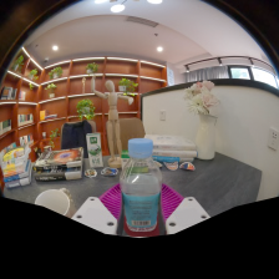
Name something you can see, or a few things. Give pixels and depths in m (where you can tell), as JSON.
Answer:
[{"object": "table", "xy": [212, 180], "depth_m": 0.276}, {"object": "white cup", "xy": [54, 200]}]

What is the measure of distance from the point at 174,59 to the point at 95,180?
3.137 m

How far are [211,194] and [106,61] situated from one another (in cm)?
278.7

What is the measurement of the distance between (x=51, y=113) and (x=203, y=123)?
8.843 ft

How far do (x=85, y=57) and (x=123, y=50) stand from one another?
888 mm

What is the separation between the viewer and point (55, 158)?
331 millimetres

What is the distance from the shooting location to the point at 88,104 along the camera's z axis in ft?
6.220

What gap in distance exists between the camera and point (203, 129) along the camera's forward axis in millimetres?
414

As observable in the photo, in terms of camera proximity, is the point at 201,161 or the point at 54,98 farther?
the point at 54,98

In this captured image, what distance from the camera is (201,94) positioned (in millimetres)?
398

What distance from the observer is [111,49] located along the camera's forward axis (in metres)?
1.697

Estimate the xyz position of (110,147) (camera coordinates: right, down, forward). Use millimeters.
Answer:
(-114, 33, 405)

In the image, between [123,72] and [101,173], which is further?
[123,72]

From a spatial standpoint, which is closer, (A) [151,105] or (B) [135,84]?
(A) [151,105]

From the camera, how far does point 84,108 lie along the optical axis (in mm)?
1887

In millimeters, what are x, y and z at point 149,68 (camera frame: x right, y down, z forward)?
(263, -1860, 2463)

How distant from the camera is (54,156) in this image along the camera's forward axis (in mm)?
347

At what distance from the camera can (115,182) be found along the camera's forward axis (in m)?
0.310
